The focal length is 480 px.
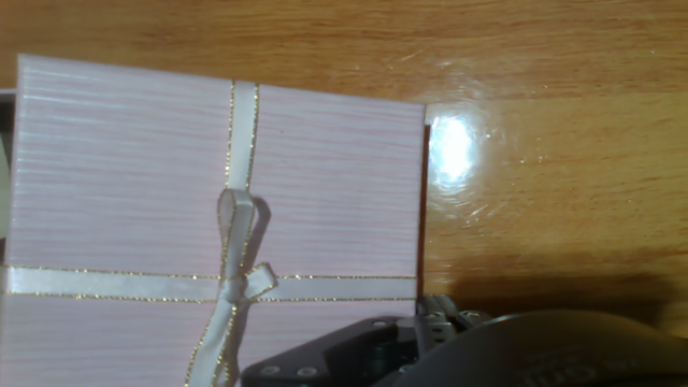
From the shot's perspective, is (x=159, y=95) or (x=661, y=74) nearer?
(x=159, y=95)

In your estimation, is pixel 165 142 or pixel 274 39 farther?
pixel 274 39

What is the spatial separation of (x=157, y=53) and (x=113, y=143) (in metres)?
0.137

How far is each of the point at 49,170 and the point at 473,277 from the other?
0.574ft

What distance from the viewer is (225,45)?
0.850 feet

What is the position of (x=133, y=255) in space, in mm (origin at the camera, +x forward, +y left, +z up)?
(152, 68, -19)

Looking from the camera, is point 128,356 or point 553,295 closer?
point 128,356

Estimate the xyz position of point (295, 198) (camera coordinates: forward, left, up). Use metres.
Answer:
(0.165, 0.019, -0.001)

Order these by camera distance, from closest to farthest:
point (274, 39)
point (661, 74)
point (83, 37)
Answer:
point (661, 74) < point (274, 39) < point (83, 37)

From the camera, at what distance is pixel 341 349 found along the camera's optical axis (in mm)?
121

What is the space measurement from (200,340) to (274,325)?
0.024 m

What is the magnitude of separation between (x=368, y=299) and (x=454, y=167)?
8.9cm

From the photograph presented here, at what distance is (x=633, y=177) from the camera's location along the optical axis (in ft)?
0.710

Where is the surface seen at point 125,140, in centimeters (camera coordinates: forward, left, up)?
(15.0, 6.9, 1.7)

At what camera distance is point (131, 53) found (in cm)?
27.0

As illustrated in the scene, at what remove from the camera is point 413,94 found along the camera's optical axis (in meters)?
0.238

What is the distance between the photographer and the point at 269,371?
0.105 m

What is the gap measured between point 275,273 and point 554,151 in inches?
5.54

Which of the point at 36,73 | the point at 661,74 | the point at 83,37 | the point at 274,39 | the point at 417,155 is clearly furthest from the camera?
the point at 83,37

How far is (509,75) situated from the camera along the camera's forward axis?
0.229 m

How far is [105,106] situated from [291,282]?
8.0cm

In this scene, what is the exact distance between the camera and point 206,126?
15.6 cm

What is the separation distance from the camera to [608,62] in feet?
0.724
